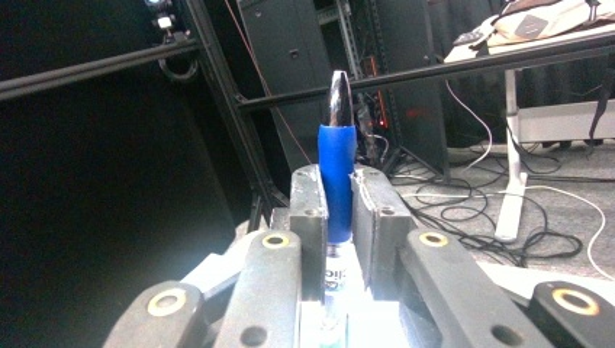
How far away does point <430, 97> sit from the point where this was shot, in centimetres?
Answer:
Approx. 140.3 cm.
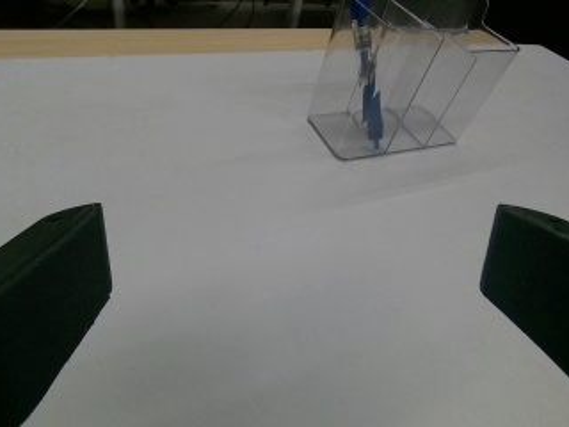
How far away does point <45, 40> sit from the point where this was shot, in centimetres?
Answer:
Approx. 36.6 cm.
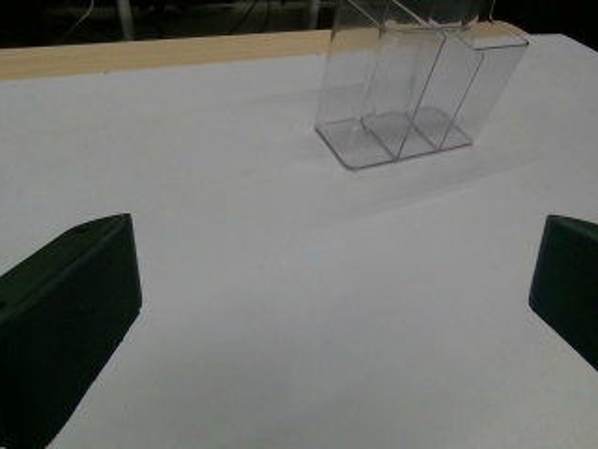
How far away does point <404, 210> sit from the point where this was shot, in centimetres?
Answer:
Approx. 27.3 cm.
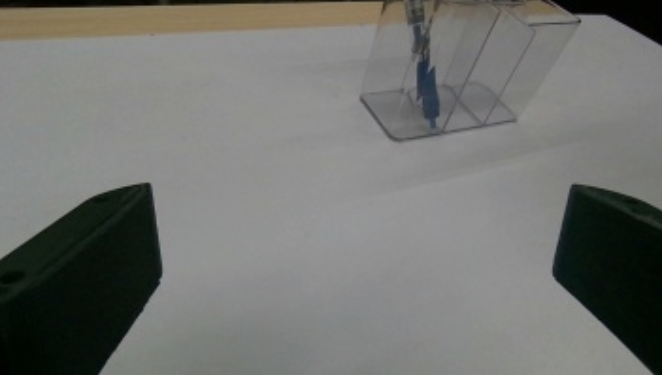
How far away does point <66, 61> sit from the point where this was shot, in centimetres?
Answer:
Approx. 29.6 cm.
